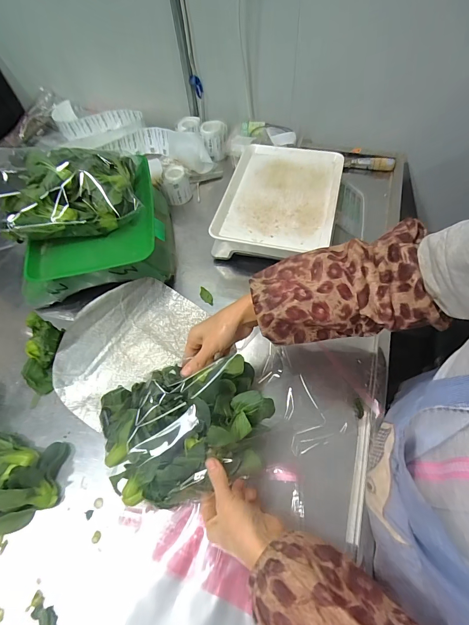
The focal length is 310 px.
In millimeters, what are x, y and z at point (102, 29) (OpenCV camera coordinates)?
(-308, -661, 725)

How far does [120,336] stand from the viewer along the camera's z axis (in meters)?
0.544

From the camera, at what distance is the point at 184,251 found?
2.134 ft

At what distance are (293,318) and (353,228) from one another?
324 millimetres

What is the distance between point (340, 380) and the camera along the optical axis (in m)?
0.492

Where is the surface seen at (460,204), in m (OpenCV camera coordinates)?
(0.622, -0.297, 0.855)

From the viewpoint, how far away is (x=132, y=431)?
375mm

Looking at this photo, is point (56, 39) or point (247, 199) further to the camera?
point (56, 39)

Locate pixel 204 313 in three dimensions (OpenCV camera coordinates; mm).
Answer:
(-56, 2, 570)

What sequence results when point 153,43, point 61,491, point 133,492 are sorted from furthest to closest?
1. point 153,43
2. point 61,491
3. point 133,492

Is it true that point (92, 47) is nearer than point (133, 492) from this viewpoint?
No

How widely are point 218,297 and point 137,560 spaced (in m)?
0.408

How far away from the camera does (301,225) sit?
1.827 ft

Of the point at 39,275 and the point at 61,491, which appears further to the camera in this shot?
the point at 39,275

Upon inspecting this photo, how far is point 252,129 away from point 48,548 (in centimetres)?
87.2

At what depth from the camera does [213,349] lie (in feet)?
1.365

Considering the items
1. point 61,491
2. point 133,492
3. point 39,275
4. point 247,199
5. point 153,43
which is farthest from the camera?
point 153,43

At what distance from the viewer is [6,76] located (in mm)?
872

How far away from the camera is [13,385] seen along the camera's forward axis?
20.72 inches

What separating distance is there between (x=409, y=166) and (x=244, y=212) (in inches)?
20.00

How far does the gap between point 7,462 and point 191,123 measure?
0.799m

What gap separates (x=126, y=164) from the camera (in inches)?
22.31

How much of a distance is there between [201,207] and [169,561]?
677 mm
